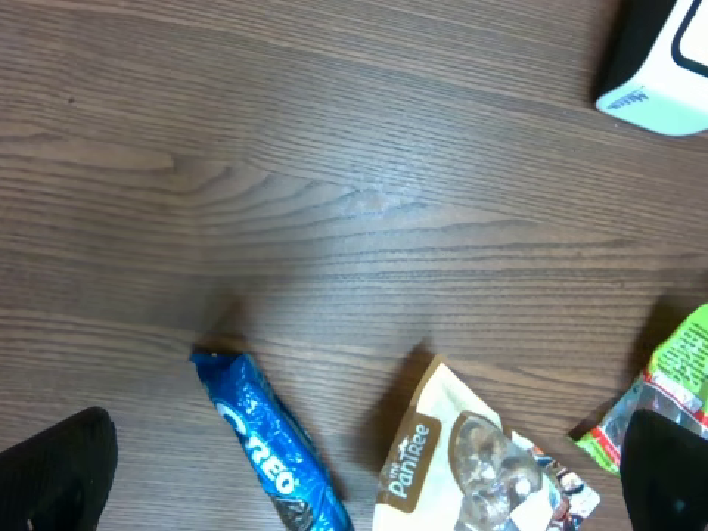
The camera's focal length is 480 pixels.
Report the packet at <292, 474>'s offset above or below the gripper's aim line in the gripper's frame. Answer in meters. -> Down by 0.21 meters
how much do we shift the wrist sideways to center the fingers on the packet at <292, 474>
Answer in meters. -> Left by 0.05 meters
